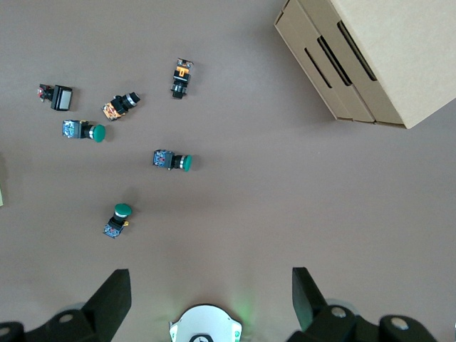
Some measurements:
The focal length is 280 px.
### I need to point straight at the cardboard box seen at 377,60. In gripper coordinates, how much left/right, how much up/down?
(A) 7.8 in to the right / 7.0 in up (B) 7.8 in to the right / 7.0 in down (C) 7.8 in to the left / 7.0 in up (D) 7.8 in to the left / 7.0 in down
A

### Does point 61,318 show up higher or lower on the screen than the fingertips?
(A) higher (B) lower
B

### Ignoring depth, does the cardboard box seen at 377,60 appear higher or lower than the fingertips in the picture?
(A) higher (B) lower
A

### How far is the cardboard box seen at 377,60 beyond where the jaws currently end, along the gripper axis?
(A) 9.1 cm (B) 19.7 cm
B

